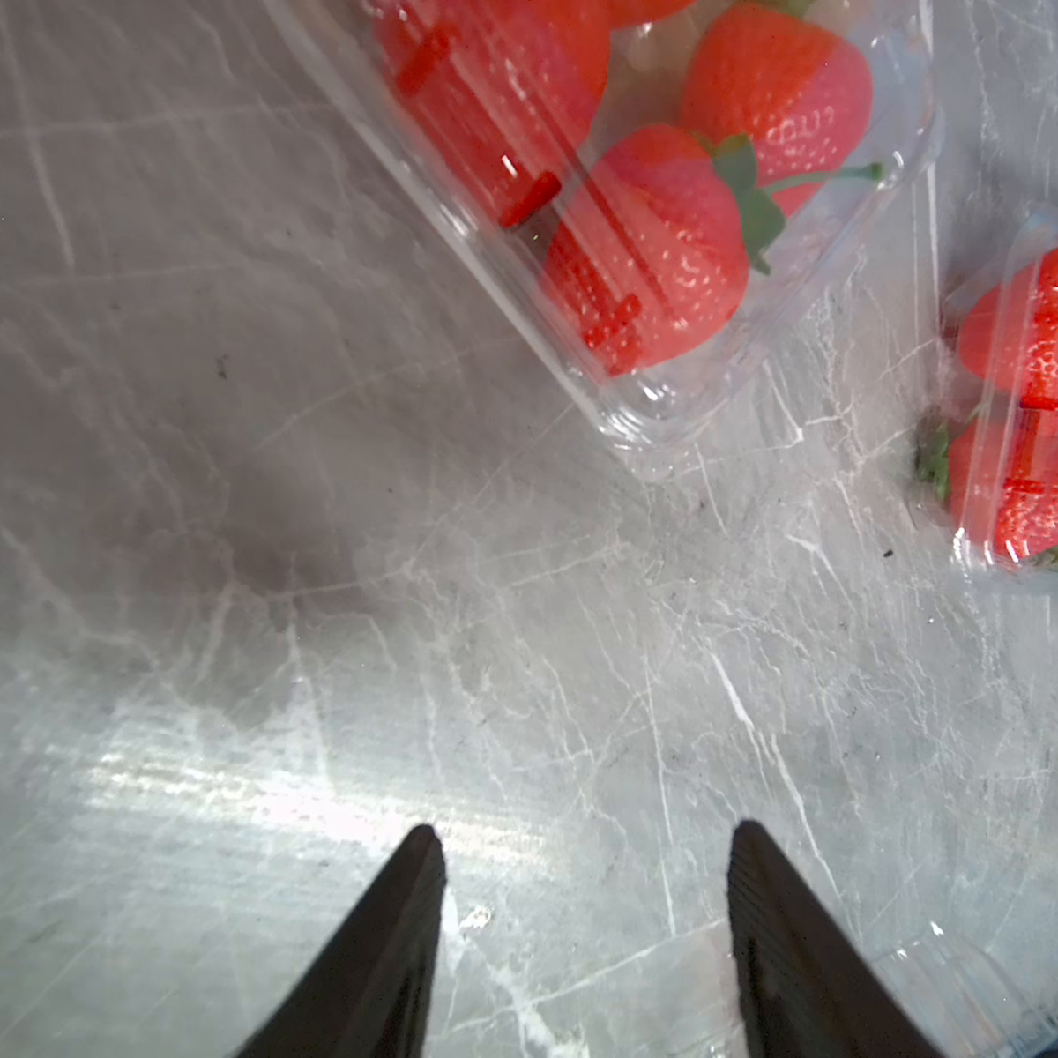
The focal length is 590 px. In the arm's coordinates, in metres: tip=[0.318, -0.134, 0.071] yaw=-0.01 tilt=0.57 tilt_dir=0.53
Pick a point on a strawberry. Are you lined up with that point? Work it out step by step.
Strawberry: at (499, 68)
Going straight down, the gripper lands at: (481, 704)
Error right in the image ≈ -0.005 m (as if seen from straight overhead; perspective puts the point's pixel right of the landing spot)
Error up in the image ≈ 0.113 m
Image right, in the arm's axes = (cos(yaw), sin(yaw)) = (cos(-0.01), sin(-0.01)) = (1.000, -0.010)
Image up, in the arm's axes = (-sin(yaw), cos(yaw)) = (0.010, 1.000)
Move = error right × image right + error up × image up = -0.005 × (1.000, -0.010) + 0.113 × (0.010, 1.000) = (-0.004, 0.113) m
Goal = tip + move = (0.318, -0.134) + (-0.004, 0.113) = (0.314, -0.021) m
Distance to move = √((-0.004)² + 0.113²) = 0.113 m
Lined up (within 0.02 m)? 0.113 ≥ 0.02, so no
